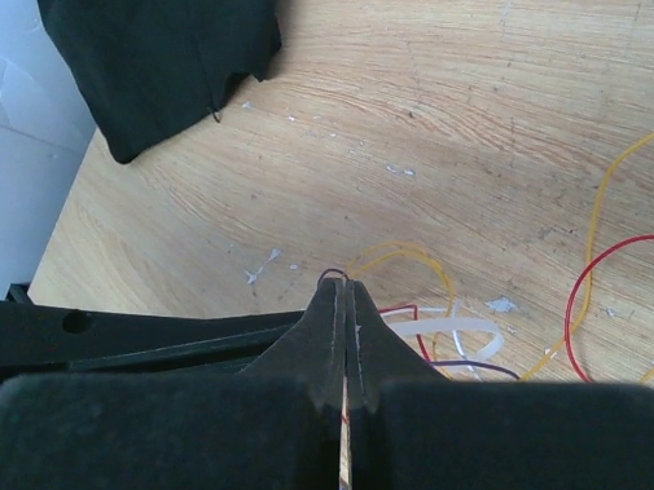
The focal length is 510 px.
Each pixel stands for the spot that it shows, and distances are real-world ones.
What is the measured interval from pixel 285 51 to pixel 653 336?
35.7cm

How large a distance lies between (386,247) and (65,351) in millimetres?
210

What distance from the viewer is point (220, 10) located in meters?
0.453

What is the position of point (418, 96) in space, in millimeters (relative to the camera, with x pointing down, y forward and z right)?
(-101, 337, 62)

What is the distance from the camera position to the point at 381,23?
1.226 feet

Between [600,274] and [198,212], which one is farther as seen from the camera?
[198,212]

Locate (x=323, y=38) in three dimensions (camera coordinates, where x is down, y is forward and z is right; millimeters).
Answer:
(-170, 413, -3)

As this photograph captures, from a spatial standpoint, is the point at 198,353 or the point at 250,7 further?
the point at 250,7

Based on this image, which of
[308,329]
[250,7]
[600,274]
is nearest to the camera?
[308,329]

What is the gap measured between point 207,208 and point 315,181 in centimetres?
12.9

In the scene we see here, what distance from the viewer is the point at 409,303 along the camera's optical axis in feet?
1.010

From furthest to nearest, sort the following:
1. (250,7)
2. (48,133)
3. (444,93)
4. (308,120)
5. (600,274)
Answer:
(48,133), (250,7), (308,120), (444,93), (600,274)

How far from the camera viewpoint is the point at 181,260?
47.2 centimetres

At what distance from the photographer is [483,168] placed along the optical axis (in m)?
0.294

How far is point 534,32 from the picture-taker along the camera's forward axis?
290 mm

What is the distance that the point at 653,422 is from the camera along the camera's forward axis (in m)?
0.032

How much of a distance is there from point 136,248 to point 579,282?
0.431 metres

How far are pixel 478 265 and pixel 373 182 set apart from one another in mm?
99

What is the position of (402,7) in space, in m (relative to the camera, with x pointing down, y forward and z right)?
(-0.175, 0.364, 0.055)

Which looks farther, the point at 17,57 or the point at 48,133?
the point at 48,133

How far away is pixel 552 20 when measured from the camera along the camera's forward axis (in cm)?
28.4

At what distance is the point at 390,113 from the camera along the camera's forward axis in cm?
35.0

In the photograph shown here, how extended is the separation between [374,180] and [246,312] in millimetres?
146
